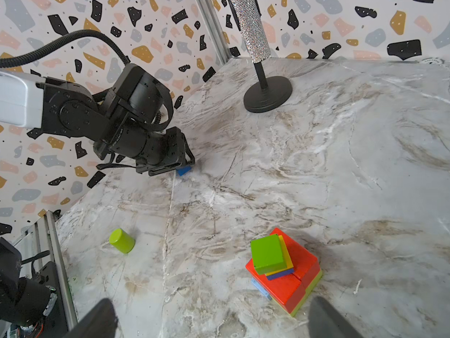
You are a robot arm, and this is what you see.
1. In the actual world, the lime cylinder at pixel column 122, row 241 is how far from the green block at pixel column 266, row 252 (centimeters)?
roughly 29.7 centimeters
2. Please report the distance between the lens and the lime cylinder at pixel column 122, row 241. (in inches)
Roughly 17.3 inches.
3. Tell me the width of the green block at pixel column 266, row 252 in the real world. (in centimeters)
About 3.0 centimeters across.
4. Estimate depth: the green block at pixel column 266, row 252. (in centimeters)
24.3 centimeters.
